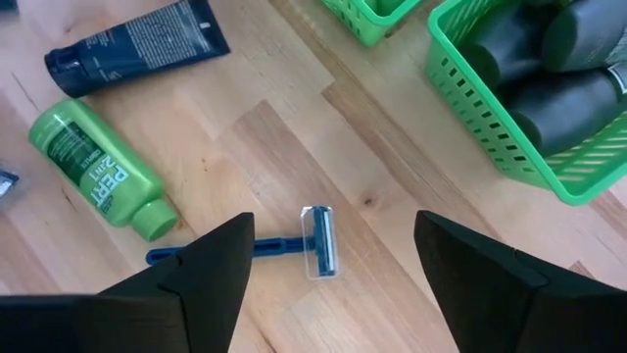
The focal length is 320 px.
If the bottle at (114, 179) were shoved to the left across the picture, would it head toward the edge or the middle?
Answer:
the edge
Is the dark blue tube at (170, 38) neither right of the centre nor in the exact middle of the photo?
Answer:
yes
Seen from the wrist camera, should the robot steer its gripper left or right to retreat from the dark blue tube?
Answer:
right
In a Cartesian frame with y pointing up over the image, would subtracting the y of the bottle at (114, 179) from the y of the dark blue tube give a negative or positive number?
Answer:
positive
